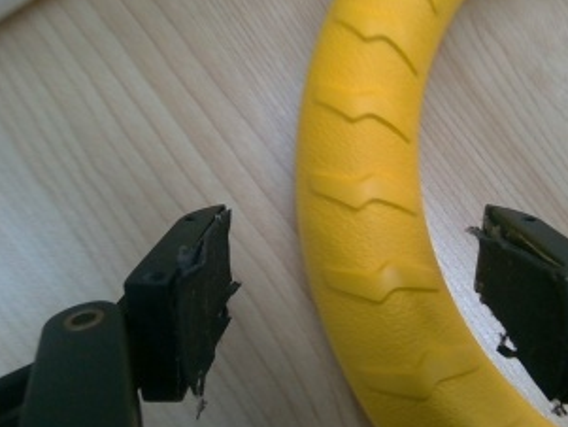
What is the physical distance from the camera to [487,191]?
15.1 cm

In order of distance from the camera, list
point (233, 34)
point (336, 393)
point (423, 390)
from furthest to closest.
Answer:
point (233, 34), point (336, 393), point (423, 390)

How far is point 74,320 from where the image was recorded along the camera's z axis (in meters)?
0.068

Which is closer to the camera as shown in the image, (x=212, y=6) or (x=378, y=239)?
(x=378, y=239)

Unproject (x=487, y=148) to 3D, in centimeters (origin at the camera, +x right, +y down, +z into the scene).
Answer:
(8.0, -2.5, 15.3)

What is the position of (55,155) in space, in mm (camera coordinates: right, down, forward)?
(-87, -22, 164)

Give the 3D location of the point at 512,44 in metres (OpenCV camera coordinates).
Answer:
(0.093, -0.069, 0.159)

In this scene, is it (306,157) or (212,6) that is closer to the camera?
(306,157)

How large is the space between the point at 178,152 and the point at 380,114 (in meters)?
0.081

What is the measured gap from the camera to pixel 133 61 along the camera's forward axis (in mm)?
167

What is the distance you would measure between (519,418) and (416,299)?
43mm

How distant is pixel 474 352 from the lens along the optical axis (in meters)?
0.109

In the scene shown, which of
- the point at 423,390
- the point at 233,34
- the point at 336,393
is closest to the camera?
the point at 423,390

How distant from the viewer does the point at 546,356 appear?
7.0cm

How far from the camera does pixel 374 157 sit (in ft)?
0.375

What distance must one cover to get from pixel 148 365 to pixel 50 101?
0.448 ft

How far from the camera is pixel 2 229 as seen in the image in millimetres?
161

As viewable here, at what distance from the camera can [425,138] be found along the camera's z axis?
0.155m

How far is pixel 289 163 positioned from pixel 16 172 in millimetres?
104

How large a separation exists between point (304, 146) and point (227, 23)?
7.6 cm

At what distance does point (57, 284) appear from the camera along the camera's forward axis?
156 millimetres

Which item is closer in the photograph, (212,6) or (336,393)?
(336,393)

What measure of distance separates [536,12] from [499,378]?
0.146m
